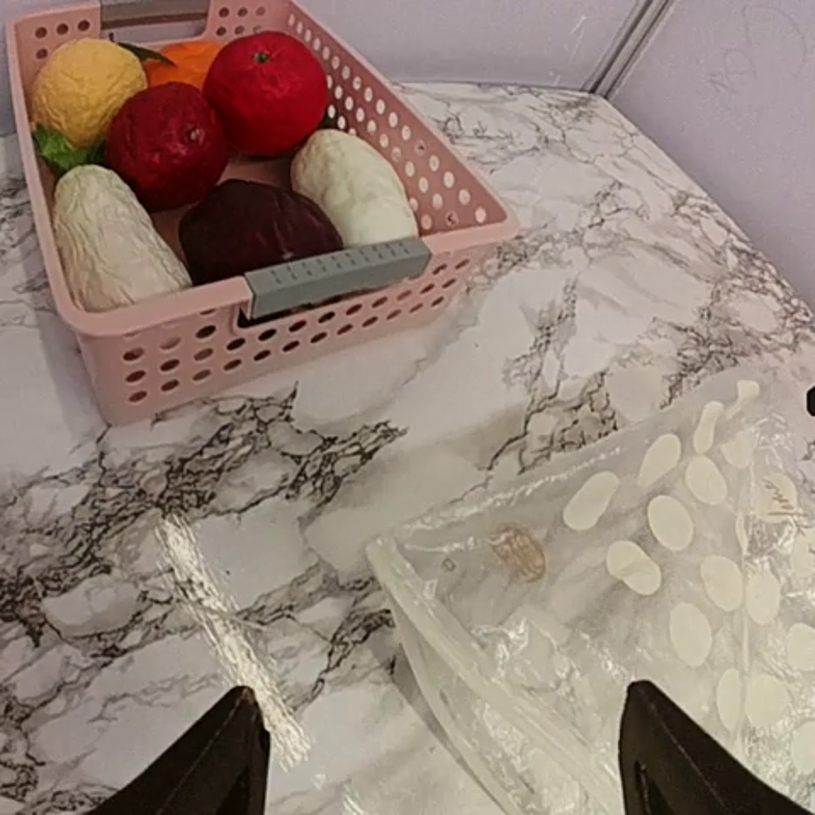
Move the end effector until it points at the pink basket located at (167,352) — how far in each direction, sideways and vertical? Answer: 0.104 m to the left; 0.026 m up
In the wrist-mounted camera's frame, is an up or a down shift needed to point at the yellow fruit? Answer: Up
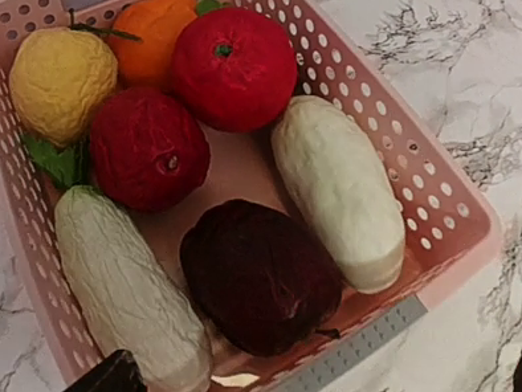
Move the end effector until it points at the yellow fruit — how far in each direction, sideways and vertical? Answer: 0.150 m to the left; 0.031 m up
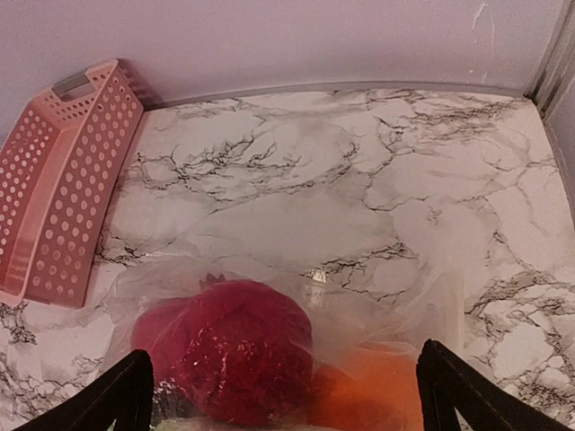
Move the end effector until it points at the pink basket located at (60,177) — how far in each direction, sideways and vertical? Answer: 0.205 m to the left; 0.013 m up
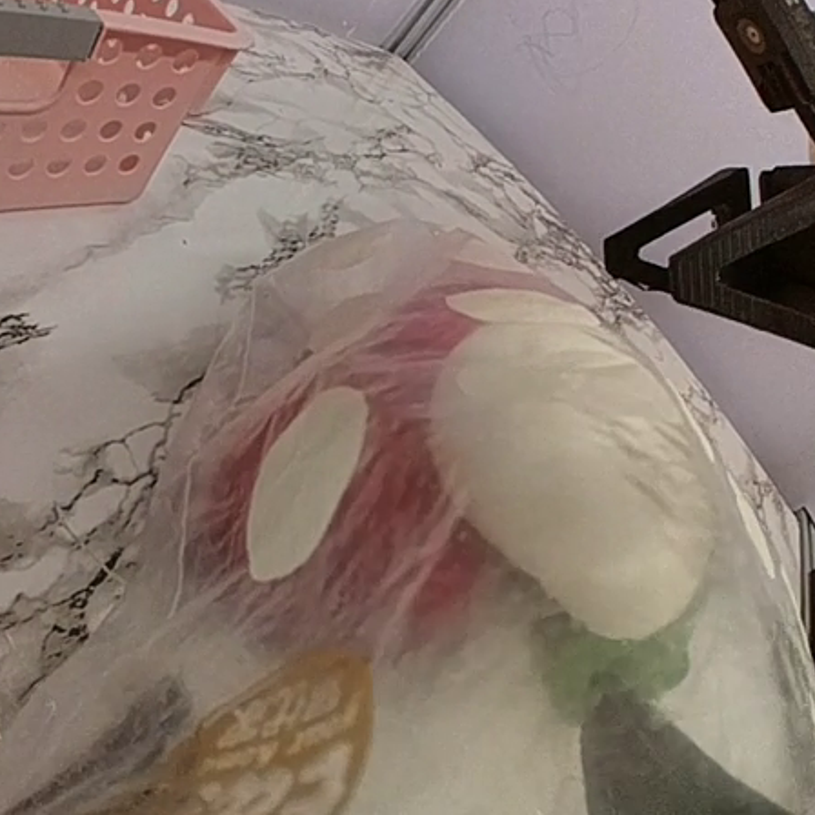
Move the end effector until it points at the grey handle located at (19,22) — how far in each direction, sideways and vertical? Answer: 0.092 m to the left; 0.122 m up
